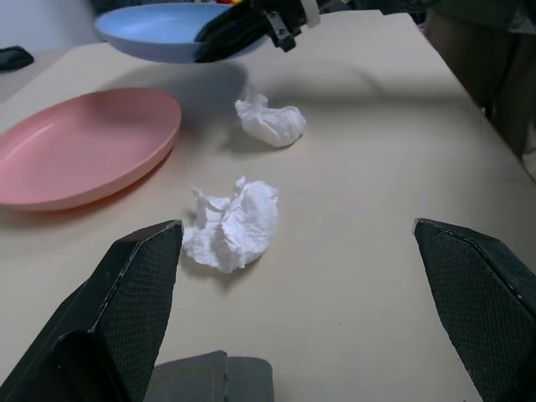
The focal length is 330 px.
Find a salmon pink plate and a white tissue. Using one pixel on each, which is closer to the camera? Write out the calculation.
Salmon pink plate: pixel (86, 146), depth ≈ 34.1 cm
White tissue: pixel (233, 232), depth ≈ 20.4 cm
Compare the depths: 20.4 < 34.1
Answer: white tissue
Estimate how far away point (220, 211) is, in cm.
23.0
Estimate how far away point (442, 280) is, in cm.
8.6
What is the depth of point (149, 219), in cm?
25.7
